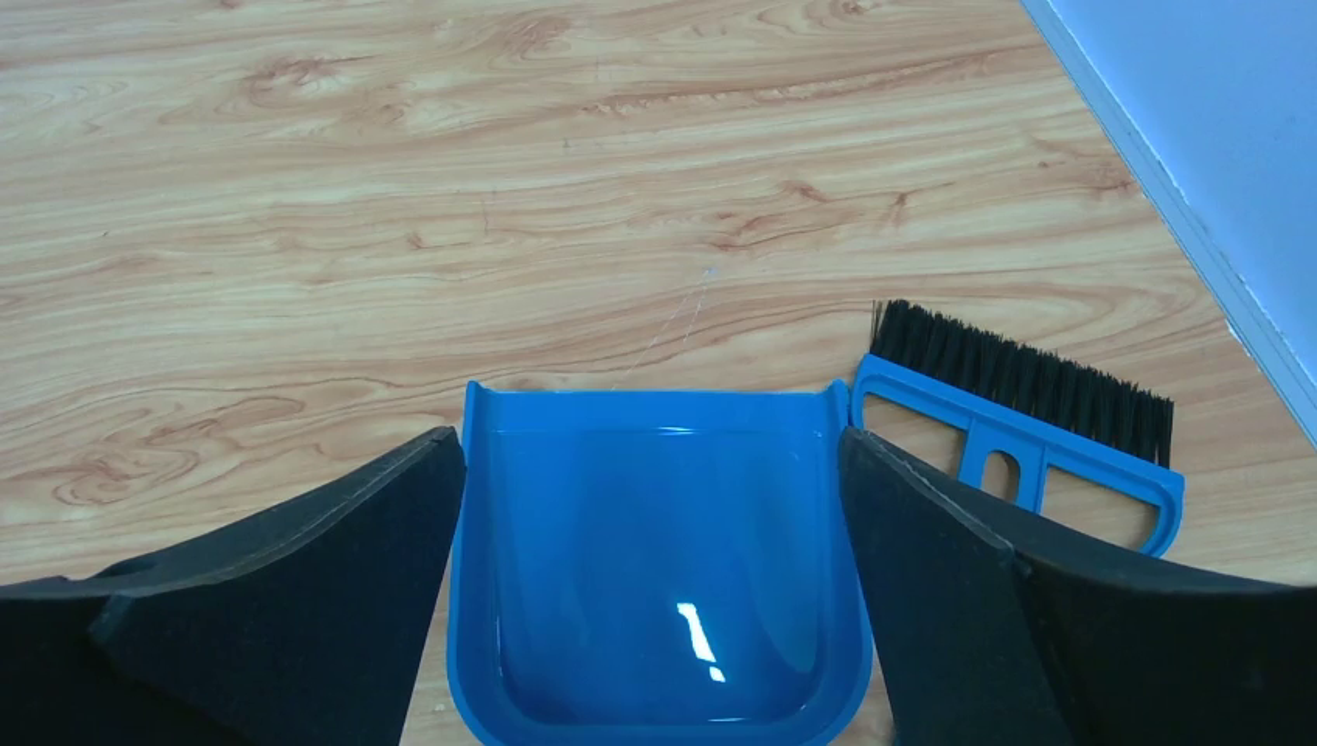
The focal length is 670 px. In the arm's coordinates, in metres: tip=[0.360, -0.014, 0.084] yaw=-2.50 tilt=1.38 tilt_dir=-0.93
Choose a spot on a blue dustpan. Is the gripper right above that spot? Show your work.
Blue dustpan: at (660, 625)
Where the gripper would land: (638, 534)
Gap right in the picture ≈ 0.007 m
Gap up in the picture ≈ -0.026 m
Picture right, in the arm's axes = (cos(yaw), sin(yaw)) = (cos(-2.50), sin(-2.50)) = (-0.801, -0.598)
Picture up, in the arm's axes = (-sin(yaw), cos(yaw)) = (0.598, -0.801)
Move = gap right × picture right + gap up × picture up = 0.007 × (-0.801, -0.598) + (-0.026) × (0.598, -0.801) = (-0.021, 0.017) m
Goal = tip + move = (0.360, -0.014) + (-0.021, 0.017) = (0.339, 0.003) m
Distance to move = √((-0.021)² + 0.017²) = 0.027 m
Lined up (within 0.02 m)? 0.027 ≥ 0.02, so no
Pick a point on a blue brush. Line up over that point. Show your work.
Blue brush: at (1039, 407)
Where the gripper would land: (638, 534)
Gap right in the picture ≈ 0.136 m
Gap up in the picture ≈ 0.042 m
Picture right, in the arm's axes = (cos(yaw), sin(yaw)) = (cos(-2.50), sin(-2.50)) = (-0.801, -0.598)
Picture up, in the arm's axes = (-sin(yaw), cos(yaw)) = (0.598, -0.801)
Move = gap right × picture right + gap up × picture up = 0.136 × (-0.801, -0.598) + 0.042 × (0.598, -0.801) = (-0.084, -0.115) m
Goal = tip + move = (0.360, -0.014) + (-0.084, -0.115) = (0.276, -0.129) m
Distance to move = √((-0.084)² + (-0.115)²) = 0.142 m
Already lined up (within 0.02 m)? 0.142 ≥ 0.02, so no
